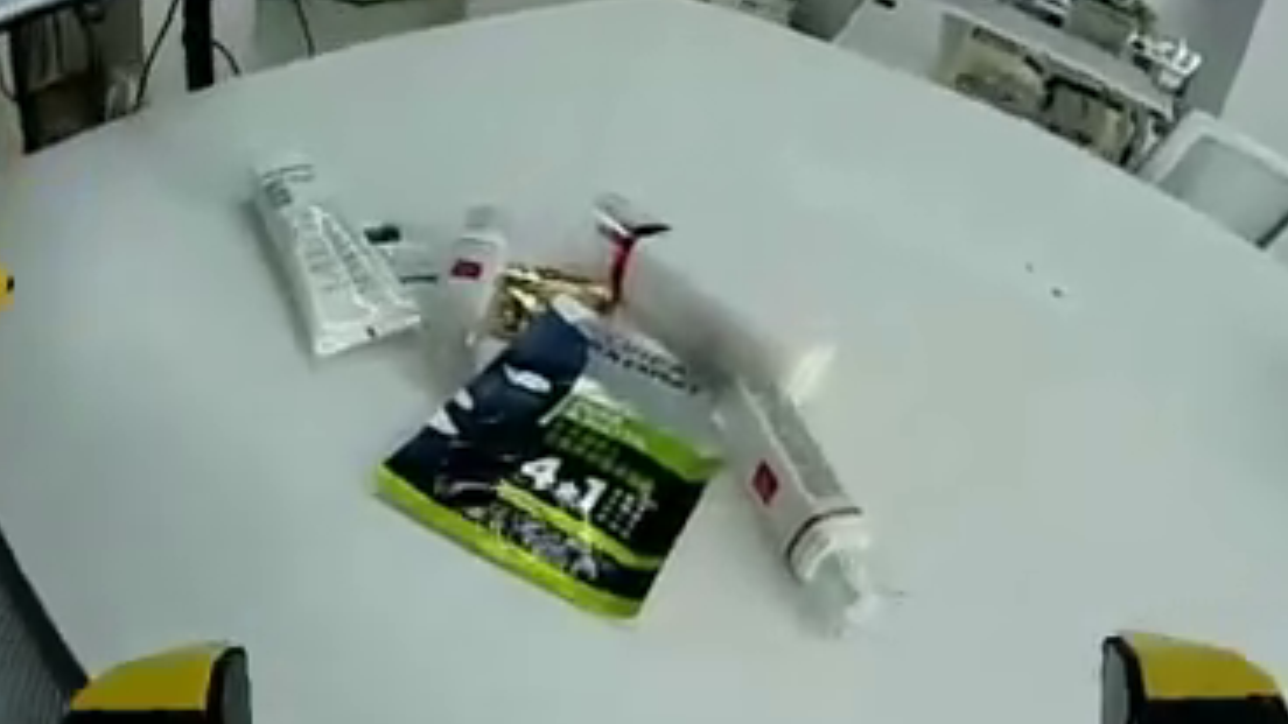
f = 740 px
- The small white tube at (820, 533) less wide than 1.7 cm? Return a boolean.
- false
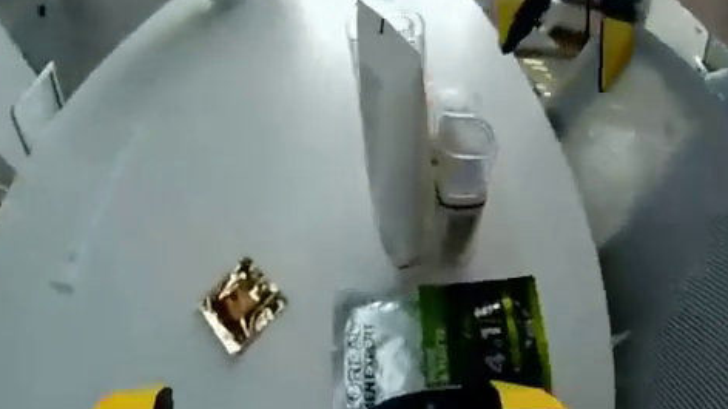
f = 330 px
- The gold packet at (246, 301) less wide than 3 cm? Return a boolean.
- false
